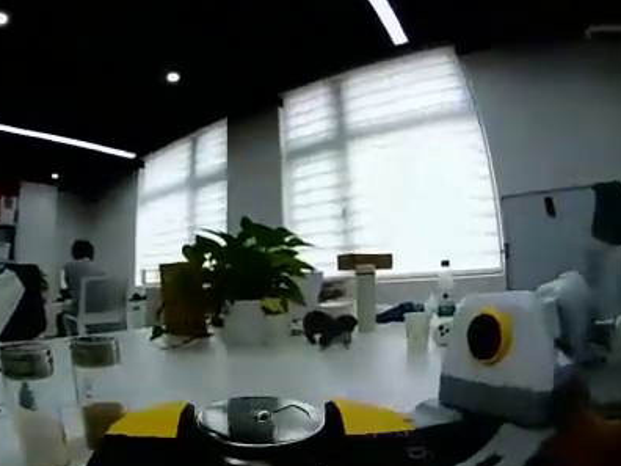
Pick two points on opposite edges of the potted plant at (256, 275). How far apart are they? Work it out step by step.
True size ≈ 30.7 cm
Endpoints: (238, 234), (281, 332)
Size in the image = sqrt((281 - 238)^2 + (332 - 234)^2) = 107 px
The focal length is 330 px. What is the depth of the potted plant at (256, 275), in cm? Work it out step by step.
Depth = focal length * true size / size in the image = 330 * 30.7 / 107 = 94.7 cm
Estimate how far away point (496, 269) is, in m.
1.733
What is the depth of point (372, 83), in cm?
233.0
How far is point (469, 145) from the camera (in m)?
1.878
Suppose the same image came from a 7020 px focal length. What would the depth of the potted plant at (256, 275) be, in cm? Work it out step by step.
Depth = focal length * true size / size in the image = 7020 * 30.7 / 107 = 2014.1 cm
